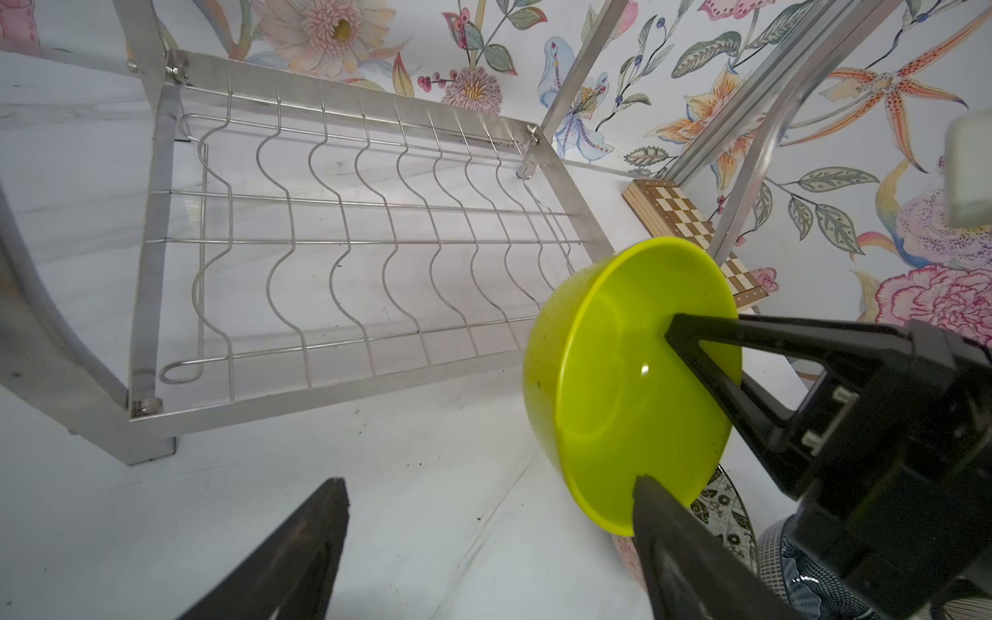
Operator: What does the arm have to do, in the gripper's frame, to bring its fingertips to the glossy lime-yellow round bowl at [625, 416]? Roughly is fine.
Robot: Right by 0.08 m, down by 0.05 m, forward by 0.08 m.
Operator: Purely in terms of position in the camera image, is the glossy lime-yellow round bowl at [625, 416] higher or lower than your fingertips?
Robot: Higher.
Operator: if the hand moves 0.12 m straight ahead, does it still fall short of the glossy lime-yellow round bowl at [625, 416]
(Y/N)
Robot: N.
